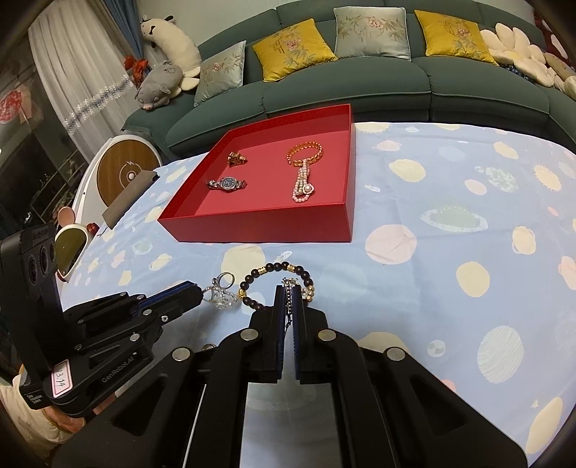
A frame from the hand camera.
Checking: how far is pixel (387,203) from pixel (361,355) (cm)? 18.4 cm
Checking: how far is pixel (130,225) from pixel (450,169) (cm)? 59.6 cm
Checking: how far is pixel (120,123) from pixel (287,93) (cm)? 130.6 cm
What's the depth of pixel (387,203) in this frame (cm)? 21.5 cm
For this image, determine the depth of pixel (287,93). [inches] 31.3 in
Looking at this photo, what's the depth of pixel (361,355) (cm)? 6.7 cm
